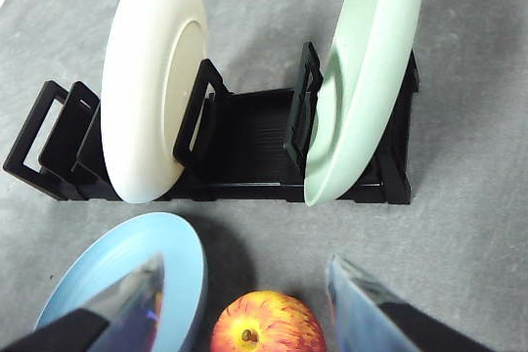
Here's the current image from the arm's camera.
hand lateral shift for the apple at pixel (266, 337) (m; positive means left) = -0.012
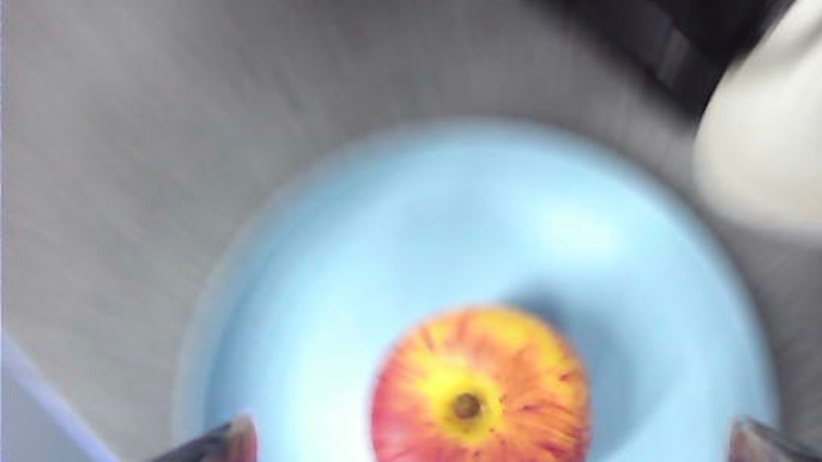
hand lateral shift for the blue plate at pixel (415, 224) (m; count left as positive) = +0.029
